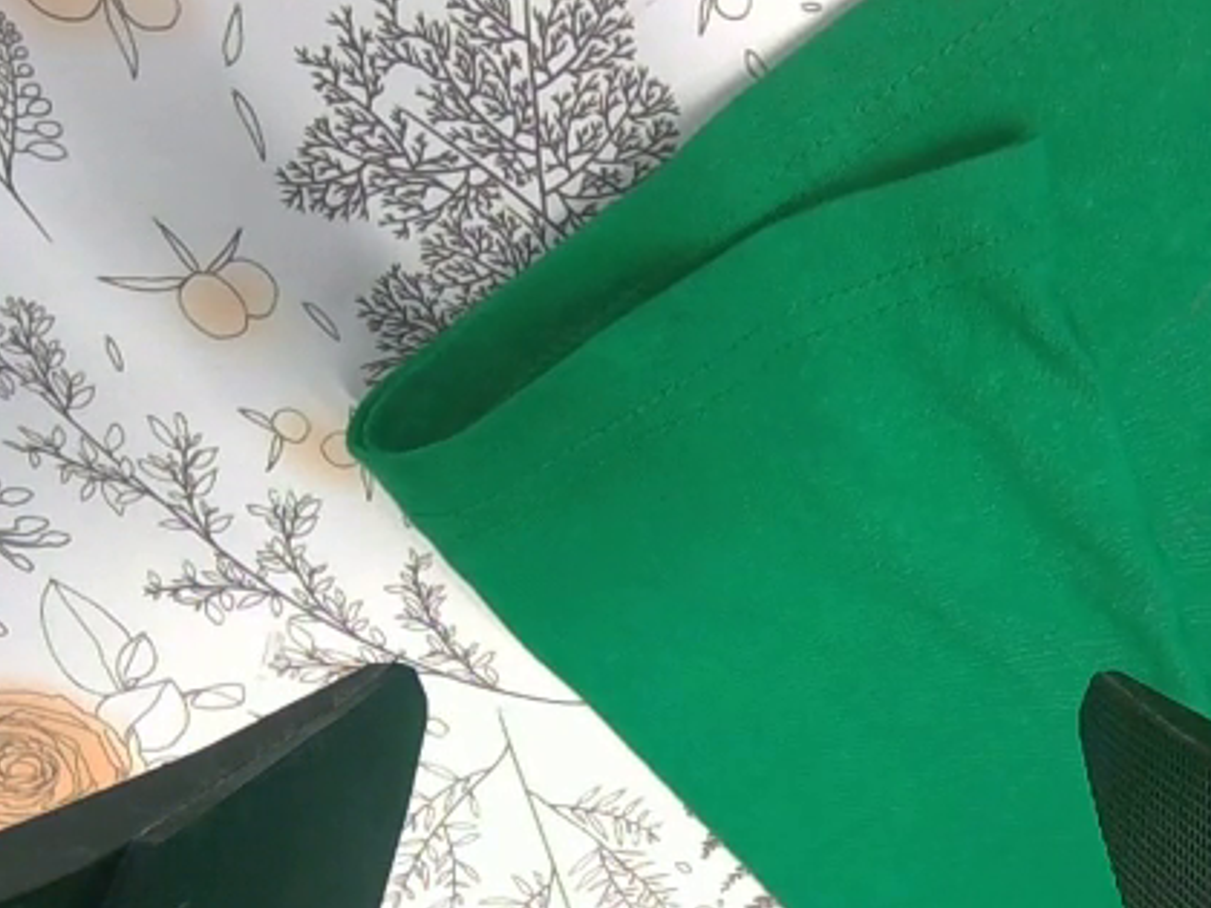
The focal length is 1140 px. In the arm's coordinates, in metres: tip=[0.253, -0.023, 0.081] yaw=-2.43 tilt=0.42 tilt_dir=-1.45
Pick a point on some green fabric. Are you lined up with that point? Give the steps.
Green fabric: at (1183, 304)
Spot straight below the gripper: (661, 482)
Gap right in the picture ≈ 0.099 m
Gap up in the picture ≈ 0.026 m
Picture right, in the arm's axes = (cos(yaw), sin(yaw)) = (cos(-2.43), sin(-2.43)) = (-0.757, -0.653)
Picture up, in the arm's axes = (-sin(yaw), cos(yaw)) = (0.653, -0.757)
Move = gap right * picture right + gap up * picture up = 0.099 * (-0.757, -0.653) + 0.026 * (0.653, -0.757) = (-0.058, -0.084) m
New position = tip + move = (0.253, -0.023) + (-0.058, -0.084) = (0.195, -0.107) m
Distance to move = sqrt((-0.058)^2 + (-0.084)^2) = 0.102 m
Lined up (within 0.02 m)? 0.102 >= 0.02, so no
